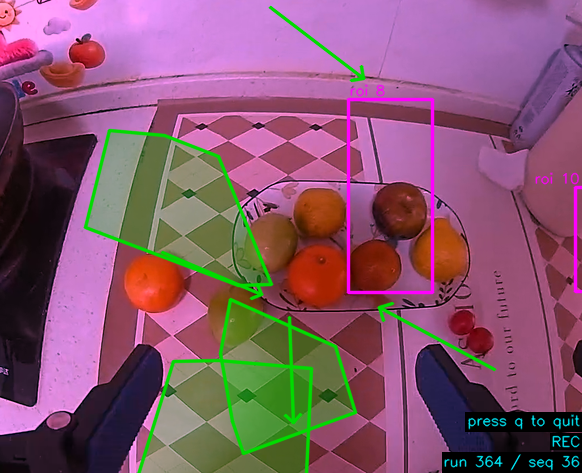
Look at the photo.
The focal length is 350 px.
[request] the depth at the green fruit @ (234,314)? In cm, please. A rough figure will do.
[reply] Its depth is about 32 cm.
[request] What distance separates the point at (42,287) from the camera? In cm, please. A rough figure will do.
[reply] 36 cm or so.
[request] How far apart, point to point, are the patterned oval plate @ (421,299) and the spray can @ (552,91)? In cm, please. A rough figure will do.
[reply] My estimate is 40 cm.
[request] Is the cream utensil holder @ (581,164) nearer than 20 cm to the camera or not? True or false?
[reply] false
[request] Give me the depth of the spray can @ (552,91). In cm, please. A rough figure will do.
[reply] Looks like 39 cm.
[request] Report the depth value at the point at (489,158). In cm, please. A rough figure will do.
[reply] Somewhere near 48 cm.
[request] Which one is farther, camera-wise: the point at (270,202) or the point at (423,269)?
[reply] The farther one is the point at (270,202).
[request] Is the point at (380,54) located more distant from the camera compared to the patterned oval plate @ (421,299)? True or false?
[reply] true
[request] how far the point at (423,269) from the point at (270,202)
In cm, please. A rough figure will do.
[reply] Around 19 cm.
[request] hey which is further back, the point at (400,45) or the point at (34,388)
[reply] The point at (400,45).
